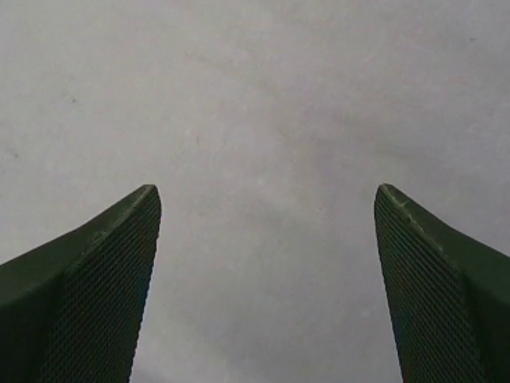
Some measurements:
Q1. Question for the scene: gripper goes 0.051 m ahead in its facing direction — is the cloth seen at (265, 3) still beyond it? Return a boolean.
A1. True

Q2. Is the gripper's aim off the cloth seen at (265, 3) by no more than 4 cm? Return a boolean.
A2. True

